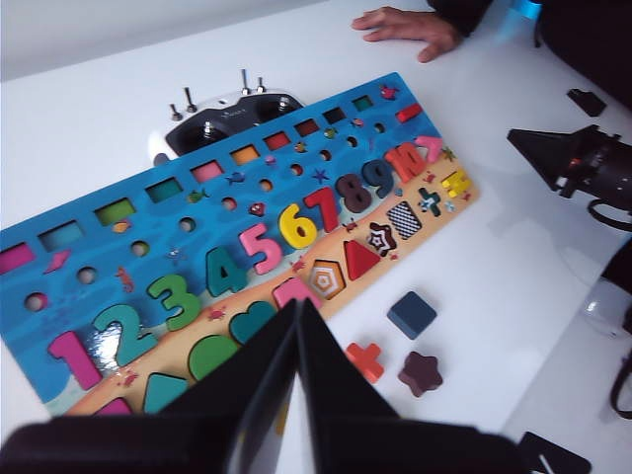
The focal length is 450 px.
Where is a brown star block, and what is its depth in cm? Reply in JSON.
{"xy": [420, 374], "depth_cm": 37.3}
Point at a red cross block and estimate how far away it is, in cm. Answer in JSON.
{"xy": [362, 357], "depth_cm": 37.5}
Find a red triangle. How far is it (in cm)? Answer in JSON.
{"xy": [360, 259], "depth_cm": 42.8}
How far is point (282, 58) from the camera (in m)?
0.62
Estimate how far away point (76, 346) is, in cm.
28.9
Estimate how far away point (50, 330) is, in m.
0.29
